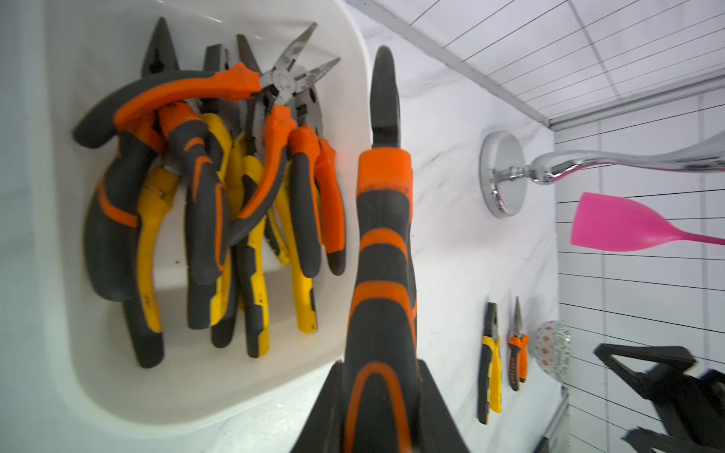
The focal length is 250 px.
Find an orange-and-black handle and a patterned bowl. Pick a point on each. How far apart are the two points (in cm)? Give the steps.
Orange-and-black handle: pixel (111, 219), depth ≈ 12.1 cm
Patterned bowl: pixel (552, 348), depth ≈ 51.5 cm
Gap in the image plane ≈ 53.7 cm
Depth gap = 51.5 - 12.1 = 39.4 cm
Straight-line distance = sqrt(gap in the image plane^2 + depth gap^2) = sqrt(53.7^2 + 39.4^2) = 66.6 cm
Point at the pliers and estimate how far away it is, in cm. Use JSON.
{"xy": [313, 153], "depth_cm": 18.7}
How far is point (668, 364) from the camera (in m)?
0.247
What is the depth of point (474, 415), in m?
0.413
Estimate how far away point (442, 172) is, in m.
0.365
